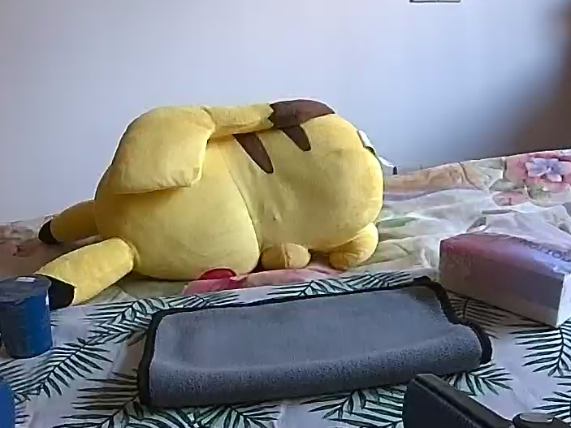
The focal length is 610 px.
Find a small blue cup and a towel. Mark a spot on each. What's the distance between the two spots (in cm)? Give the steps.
Small blue cup: pixel (19, 316), depth ~ 55.4 cm
Towel: pixel (308, 344), depth ~ 52.6 cm
Difference across the image ~ 26.9 cm
Depth difference = 55.4 - 52.6 = 2.8 cm
Distance = sqrt(difference across the image**2 + depth difference**2) = sqrt(26.9**2 + 2.8**2) = 27.0 cm
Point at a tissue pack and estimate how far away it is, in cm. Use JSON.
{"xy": [516, 274], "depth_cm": 54.4}
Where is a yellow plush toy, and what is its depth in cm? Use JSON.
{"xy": [240, 197], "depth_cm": 77.0}
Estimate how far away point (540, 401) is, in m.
0.414
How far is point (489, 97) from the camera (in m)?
1.749
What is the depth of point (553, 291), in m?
0.511
